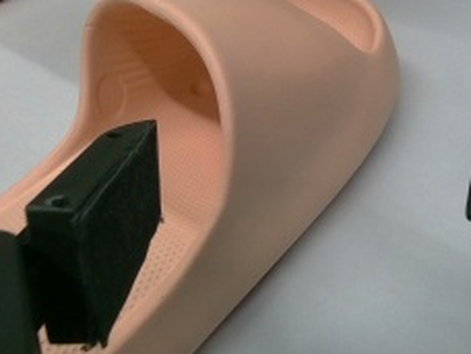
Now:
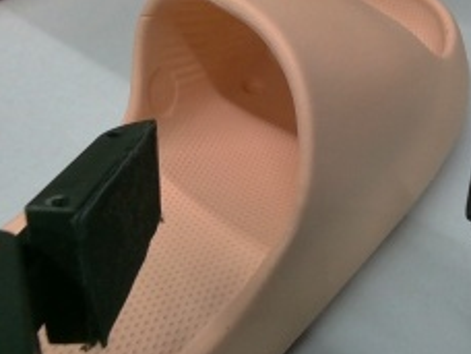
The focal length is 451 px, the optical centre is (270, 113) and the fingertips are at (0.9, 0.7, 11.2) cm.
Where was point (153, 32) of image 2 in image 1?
[98, 40]
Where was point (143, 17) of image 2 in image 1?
[87, 27]
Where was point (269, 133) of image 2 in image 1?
[215, 131]
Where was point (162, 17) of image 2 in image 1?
[105, 26]
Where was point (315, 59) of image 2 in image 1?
[236, 56]
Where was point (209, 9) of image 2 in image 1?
[147, 17]
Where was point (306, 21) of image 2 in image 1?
[232, 25]
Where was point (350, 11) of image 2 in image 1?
[279, 15]
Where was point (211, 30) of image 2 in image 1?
[158, 37]
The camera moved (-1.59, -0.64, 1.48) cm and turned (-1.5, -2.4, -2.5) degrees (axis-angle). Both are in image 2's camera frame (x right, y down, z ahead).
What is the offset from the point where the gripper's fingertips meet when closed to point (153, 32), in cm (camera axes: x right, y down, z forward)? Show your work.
In image 1: (98, 40)
Lens distortion: small
Corrected for the turn = (98, 40) rotated by (1.5, 2.4, 2.5) degrees = (122, 22)
Parallax in x = 122 - 153 = -31 px
Pixels from centre = 122 - 270 = -148 px
Depth = (focal length * move right - pixels from centre * move ahead) / parallax = (451 * (-1.59) - (-148) * 1.48) / (-31) = (-717.09 - (-219.04)) / (-31) = -498.05 / (-31) = 16.1 cm
Right of the camera = (x - centre x) * depth / focal length = (153 - 270) * 16.1 / 451 = -4.2 cm
Down from the camera = (y - centre y) * depth / focal length = (32 - 113) * 16.1 / 451 = -2.9 cm
From the fingertips = (right, down, depth) - fingertips = (-4.2, -2.9, 16.1) - (0.9, 0.7, 11.2) = (-5.1, -3.6, 4.9) cm
If I closed now, would that point be between the fingertips? no
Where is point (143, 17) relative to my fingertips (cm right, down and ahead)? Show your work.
In image 1: (87, 27)
Lens distortion: small
Corrected for the turn = (87, 27) rotated by (1.5, 2.4, 2.5) degrees = (112, 9)
Parallax in x = 112 - 143 = -31 px
Pixels from centre = 112 - 270 = -158 px
Depth = (focal length * move right - pixels from centre * move ahead) / parallax = (451 * (-1.59) - (-158) * 1.48) / (-31) = (-717.09 - (-233.84)) / (-31) = -483.25 / (-31) = 15.6 cm
Right of the camera = (x - centre x) * depth / focal length = (143 - 270) * 15.6 / 451 = -4.4 cm
Down from the camera = (y - centre y) * depth / focal length = (17 - 113) * 15.6 / 451 = -3.3 cm
From the fingertips = (right, down, depth) - fingertips = (-4.4, -3.3, 15.6) - (0.9, 0.7, 11.2) = (-5.3, -4.0, 4.4) cm
If I closed now, would that point be between the fingertips? no
